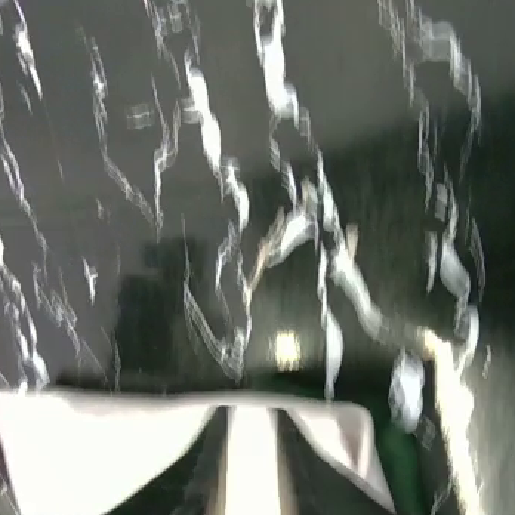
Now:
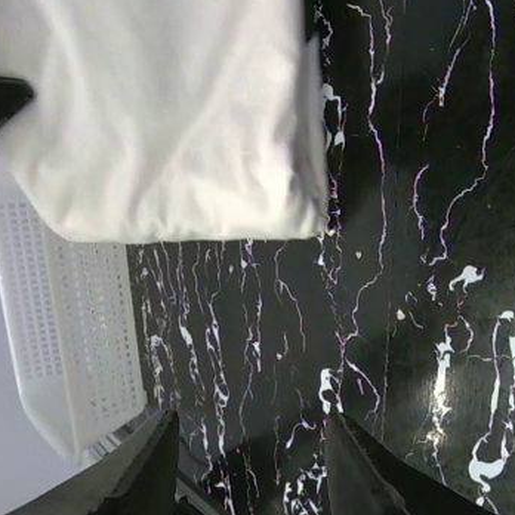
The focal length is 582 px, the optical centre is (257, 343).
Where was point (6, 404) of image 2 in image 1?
out of view
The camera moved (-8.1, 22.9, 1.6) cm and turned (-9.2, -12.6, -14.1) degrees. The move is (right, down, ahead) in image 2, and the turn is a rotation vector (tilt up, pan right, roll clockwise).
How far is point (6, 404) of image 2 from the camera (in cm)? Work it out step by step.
In image 1: out of view, so can't triangulate
Estimated depth ≈ 89.4 cm
